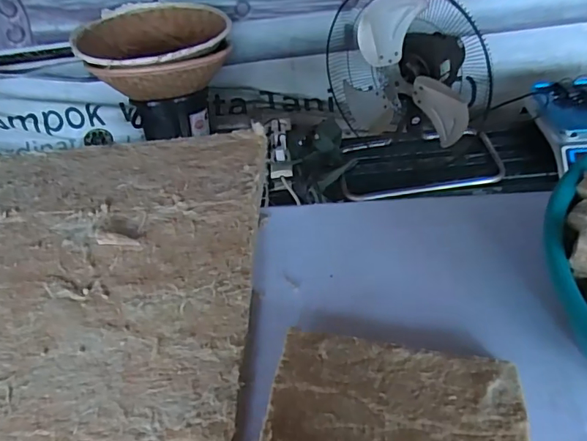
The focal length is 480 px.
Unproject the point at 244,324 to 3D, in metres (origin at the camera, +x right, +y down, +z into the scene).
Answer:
(-0.059, 0.125, 0.563)

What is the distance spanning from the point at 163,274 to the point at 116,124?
1.18m

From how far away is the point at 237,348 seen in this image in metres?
0.54

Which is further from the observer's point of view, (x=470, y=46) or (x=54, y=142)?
(x=54, y=142)

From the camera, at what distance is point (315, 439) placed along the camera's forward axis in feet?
1.47

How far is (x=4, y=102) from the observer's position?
1691mm

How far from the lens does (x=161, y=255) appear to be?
64.1 cm

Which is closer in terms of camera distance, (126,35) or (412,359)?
(412,359)

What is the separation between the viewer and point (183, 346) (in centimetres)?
55.4

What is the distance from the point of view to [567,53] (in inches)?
58.30

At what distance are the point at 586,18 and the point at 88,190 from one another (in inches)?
57.31

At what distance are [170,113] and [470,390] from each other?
115.0 cm

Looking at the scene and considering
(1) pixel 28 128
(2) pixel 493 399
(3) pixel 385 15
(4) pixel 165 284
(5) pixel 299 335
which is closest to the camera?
(2) pixel 493 399

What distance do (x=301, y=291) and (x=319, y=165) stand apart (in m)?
0.74

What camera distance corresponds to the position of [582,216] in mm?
487

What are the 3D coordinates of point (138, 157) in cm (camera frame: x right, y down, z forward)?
(-25.8, -10.5, 78.9)

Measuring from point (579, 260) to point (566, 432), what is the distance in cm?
17.7

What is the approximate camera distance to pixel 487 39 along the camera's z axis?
4.883 feet

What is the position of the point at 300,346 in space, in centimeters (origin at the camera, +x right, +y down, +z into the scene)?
(0.7, 13.9, 52.2)

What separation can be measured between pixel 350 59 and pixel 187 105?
520 millimetres

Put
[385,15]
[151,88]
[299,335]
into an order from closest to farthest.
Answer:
1. [299,335]
2. [385,15]
3. [151,88]

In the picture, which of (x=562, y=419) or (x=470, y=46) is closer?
(x=562, y=419)

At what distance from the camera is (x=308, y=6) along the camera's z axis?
56.98 inches
